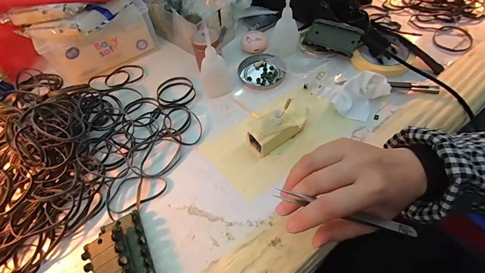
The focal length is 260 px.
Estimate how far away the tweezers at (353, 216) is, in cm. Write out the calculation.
Opposite edges: (276, 189), (417, 231)
Actual span parallel to the image plane ≈ 12.6 cm
Span in the image = √((417 - 276)² + (231 - 189)²) = 147 px
Depth = focal length · actual span / span in the image = 260 · 12.6 / 147 = 22.3 cm
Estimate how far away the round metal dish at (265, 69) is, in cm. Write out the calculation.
Opposite edges: (237, 69), (286, 69)
Actual span parallel to the image plane ≈ 8.4 cm
Span in the image = 286 - 237 = 49 px
Depth = focal length · actual span / span in the image = 260 · 8.4 / 49 = 44.6 cm
